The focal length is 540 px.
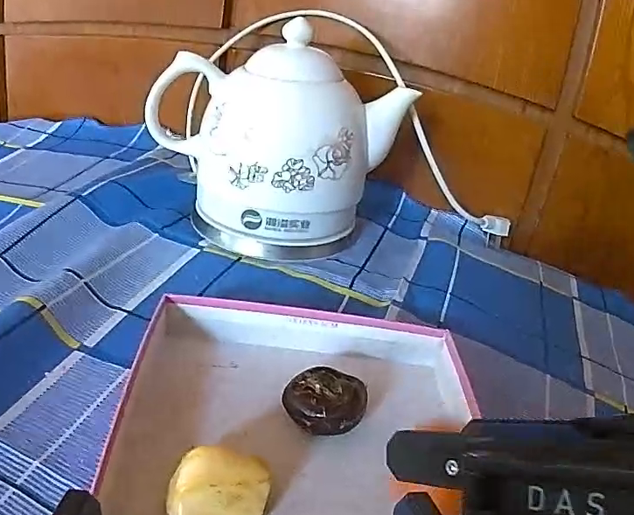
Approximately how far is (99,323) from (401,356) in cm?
20.3

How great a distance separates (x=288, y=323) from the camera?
0.336 metres

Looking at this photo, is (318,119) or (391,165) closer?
(318,119)

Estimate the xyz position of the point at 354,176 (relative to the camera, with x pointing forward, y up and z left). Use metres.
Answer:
(0.449, 0.069, -0.032)

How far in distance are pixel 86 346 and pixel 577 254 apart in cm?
52.6

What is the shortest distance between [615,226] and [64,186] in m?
0.607

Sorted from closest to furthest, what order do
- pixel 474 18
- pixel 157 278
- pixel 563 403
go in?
pixel 563 403, pixel 157 278, pixel 474 18

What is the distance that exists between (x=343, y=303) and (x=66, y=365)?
0.203 m

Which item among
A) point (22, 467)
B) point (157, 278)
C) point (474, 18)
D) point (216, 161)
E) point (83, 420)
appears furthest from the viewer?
point (474, 18)

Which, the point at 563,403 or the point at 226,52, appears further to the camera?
the point at 226,52

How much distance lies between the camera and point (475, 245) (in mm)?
554

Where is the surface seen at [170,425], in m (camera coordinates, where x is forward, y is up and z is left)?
(0.265, -0.087, 0.076)

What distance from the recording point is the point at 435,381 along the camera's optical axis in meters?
0.337

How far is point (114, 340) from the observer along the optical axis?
326 millimetres

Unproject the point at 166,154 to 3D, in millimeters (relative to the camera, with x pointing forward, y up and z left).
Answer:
(622, 128, 176)

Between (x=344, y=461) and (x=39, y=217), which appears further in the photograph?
(x=39, y=217)

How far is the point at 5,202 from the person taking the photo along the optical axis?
47.4cm

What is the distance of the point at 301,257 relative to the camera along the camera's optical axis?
457 millimetres

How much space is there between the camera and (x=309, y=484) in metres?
0.249

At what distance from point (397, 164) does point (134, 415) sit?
1.454 feet

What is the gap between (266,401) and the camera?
0.296 meters

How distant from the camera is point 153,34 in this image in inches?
24.36

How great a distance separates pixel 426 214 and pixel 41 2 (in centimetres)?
59.1
